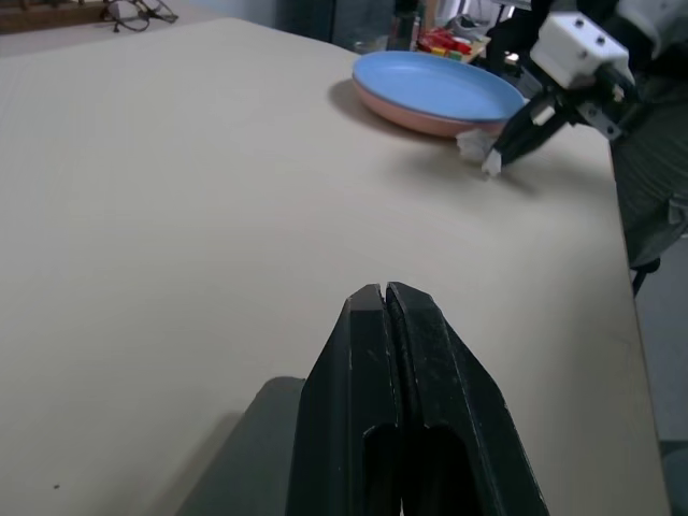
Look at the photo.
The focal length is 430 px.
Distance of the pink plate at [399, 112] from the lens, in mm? I'd say 398 millimetres.
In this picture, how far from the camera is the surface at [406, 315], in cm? It's roughly 7.5 centimetres from the lens.
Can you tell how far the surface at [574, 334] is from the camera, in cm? Depth: 23.2 centimetres.
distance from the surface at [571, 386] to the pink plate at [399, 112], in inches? Roughly 11.2 inches in a straight line.
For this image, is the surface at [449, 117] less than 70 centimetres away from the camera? yep
